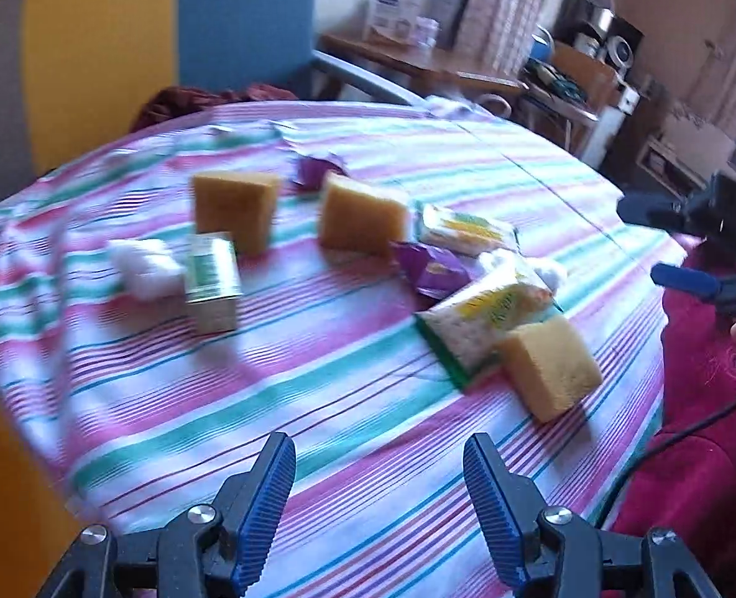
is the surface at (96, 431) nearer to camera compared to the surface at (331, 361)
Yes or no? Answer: Yes.
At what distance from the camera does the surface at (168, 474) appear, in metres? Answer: 0.161
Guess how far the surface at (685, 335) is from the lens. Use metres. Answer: 0.239
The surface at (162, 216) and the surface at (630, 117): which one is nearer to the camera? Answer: surface at (162, 216)
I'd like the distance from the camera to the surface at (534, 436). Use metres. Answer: 0.219
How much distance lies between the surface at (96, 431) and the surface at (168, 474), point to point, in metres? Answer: 0.053
